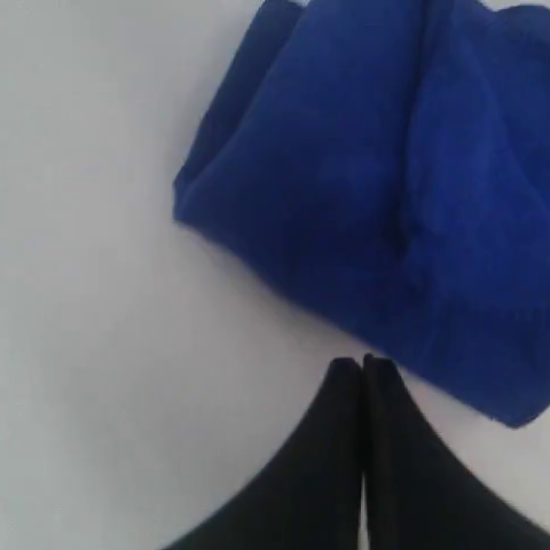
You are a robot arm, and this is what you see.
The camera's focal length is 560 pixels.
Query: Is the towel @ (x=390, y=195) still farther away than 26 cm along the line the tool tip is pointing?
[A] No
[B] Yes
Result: A
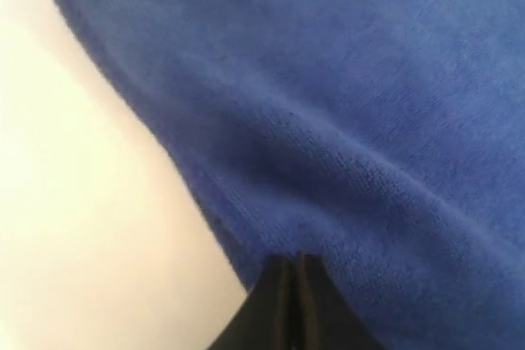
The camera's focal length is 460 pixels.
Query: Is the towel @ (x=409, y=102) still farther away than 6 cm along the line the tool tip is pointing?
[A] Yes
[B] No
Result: B
